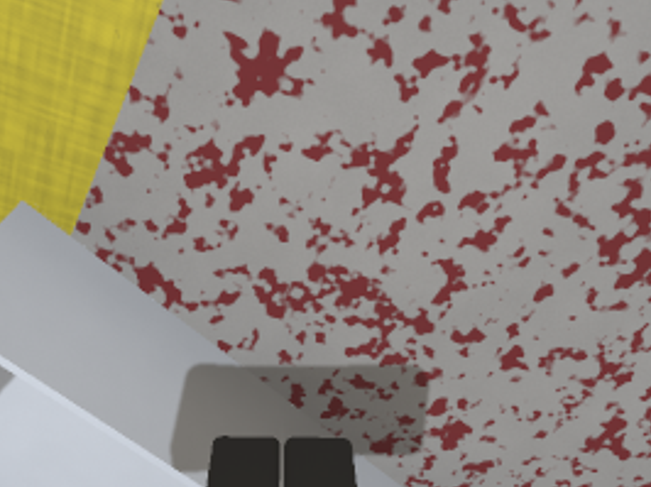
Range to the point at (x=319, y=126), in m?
Estimated at 0.18 m.
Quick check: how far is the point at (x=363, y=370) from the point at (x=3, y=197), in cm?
Roughly 12 cm.
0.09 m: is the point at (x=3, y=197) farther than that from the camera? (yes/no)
yes
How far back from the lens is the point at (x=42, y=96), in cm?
It's 17 cm away.
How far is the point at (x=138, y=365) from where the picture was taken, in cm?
Maybe 17 cm.
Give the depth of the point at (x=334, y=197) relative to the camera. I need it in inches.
7 in, roughly.
